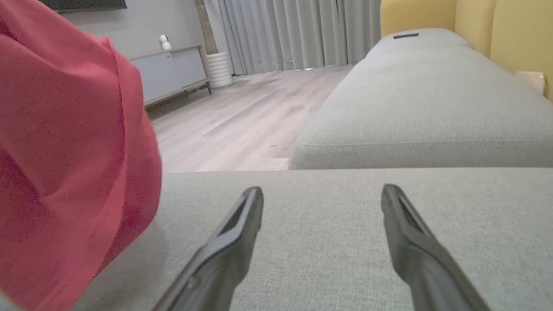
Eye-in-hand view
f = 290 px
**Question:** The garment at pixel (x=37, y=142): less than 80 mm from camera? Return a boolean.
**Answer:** False

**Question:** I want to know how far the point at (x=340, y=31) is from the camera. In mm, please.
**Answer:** 3463 mm.

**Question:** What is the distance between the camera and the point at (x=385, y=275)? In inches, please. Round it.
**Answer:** 8 in.

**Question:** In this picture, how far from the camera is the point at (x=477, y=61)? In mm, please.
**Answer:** 899 mm.

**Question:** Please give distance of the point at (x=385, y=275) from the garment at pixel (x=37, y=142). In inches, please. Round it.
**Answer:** 10 in.

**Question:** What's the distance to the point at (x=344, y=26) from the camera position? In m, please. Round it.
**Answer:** 3.42 m.

